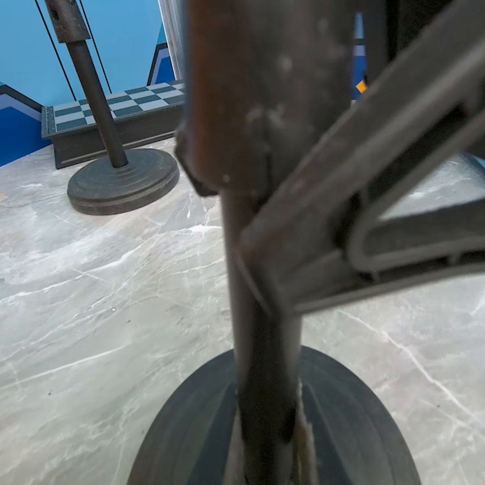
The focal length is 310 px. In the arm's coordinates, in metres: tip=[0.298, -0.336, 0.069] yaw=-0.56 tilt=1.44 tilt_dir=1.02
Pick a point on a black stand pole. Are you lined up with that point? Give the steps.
Black stand pole: at (125, 180)
Spot straight below the gripper: (279, 477)
Offset right in the picture: about -0.146 m
Offset up in the picture: about 0.224 m
Picture right, in the arm's axes = (cos(yaw), sin(yaw)) = (cos(-0.56), sin(-0.56)) = (0.847, -0.531)
Picture up, in the arm's axes = (-sin(yaw), cos(yaw)) = (0.531, 0.847)
Move = offset right * picture right + offset up * picture up = -0.146 * (0.847, -0.531) + 0.224 * (0.531, 0.847) = (-0.005, 0.267) m
Goal = tip + move = (0.298, -0.336) + (-0.005, 0.267) = (0.293, -0.069) m
Distance to move = sqrt((-0.005)^2 + 0.267^2) = 0.267 m
Lined up (within 0.02 m)? 0.267 >= 0.02, so no
